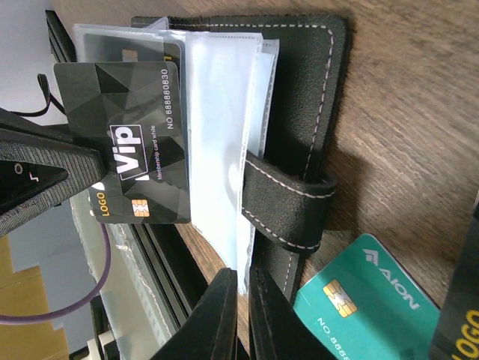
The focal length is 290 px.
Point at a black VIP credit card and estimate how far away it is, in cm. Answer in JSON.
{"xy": [123, 106], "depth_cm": 13.6}
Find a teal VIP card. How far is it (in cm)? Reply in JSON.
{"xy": [363, 307], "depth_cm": 8.8}
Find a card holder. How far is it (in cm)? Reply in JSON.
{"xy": [288, 217], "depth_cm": 8.2}
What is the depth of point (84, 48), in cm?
14.0
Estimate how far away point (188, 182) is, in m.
0.151
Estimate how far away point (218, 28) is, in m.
0.115
